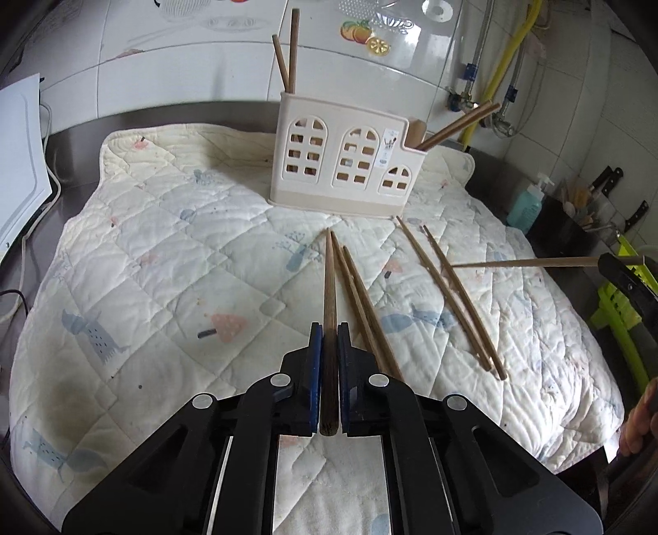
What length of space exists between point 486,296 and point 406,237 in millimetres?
129

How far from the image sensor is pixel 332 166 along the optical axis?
0.937 ft

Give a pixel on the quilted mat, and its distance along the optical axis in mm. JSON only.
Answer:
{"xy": [165, 255], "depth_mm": 211}

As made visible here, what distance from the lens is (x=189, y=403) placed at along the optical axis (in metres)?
0.063

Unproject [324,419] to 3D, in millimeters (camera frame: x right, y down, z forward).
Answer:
(-3, 59, 85)

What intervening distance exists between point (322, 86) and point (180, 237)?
1.132ft

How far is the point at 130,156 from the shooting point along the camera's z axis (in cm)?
29.6

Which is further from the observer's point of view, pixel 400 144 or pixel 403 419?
pixel 400 144

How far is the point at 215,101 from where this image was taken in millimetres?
317

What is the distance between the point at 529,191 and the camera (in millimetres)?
450

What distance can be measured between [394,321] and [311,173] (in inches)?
7.74

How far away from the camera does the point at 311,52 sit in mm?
314

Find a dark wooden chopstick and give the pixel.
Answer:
(328, 280)

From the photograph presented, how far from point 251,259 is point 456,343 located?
21.0 centimetres

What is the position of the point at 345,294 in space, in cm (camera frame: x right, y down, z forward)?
(1.2, 2.5, 22.9)

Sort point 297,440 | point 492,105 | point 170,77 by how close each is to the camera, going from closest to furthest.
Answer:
point 297,440 < point 492,105 < point 170,77

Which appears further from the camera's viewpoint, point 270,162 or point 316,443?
point 270,162

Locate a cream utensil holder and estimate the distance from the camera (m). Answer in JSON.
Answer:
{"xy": [341, 165], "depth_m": 0.286}

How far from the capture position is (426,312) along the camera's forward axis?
232mm

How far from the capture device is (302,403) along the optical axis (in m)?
0.073
